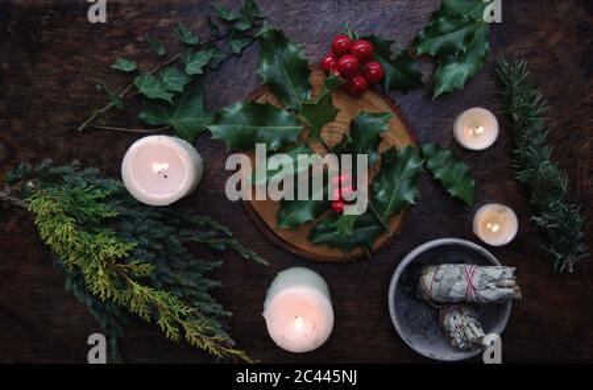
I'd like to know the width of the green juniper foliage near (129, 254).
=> 4.4 inches
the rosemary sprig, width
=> 1.5 inches
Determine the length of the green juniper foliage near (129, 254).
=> 10.1 inches
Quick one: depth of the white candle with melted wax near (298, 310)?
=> 30.3 inches
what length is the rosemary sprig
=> 7.6 inches
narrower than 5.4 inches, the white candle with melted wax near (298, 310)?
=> yes
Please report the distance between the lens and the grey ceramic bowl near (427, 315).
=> 32.4 inches
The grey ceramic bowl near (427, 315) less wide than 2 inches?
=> no
